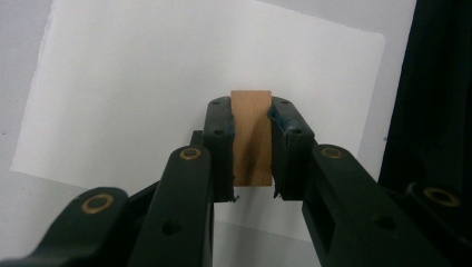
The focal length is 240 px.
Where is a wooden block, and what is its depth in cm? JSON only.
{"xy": [251, 102], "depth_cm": 10.0}
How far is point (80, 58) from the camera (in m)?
0.108
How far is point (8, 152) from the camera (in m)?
0.107
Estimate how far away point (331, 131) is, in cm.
11.4
